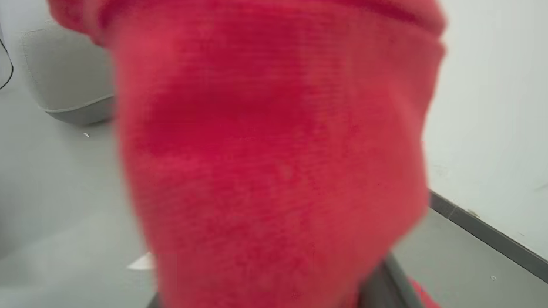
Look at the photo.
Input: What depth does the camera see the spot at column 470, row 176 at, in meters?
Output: ~0.540 meters.
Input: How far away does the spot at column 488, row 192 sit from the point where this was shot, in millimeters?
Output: ~524 millimeters.
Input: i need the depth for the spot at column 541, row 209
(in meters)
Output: ~0.464 meters.
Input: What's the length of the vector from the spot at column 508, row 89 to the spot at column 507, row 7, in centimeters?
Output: ~11.8 centimeters.
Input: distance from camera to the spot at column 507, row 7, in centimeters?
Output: ~40.0 centimeters.
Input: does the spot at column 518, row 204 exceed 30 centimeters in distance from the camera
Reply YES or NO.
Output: YES.
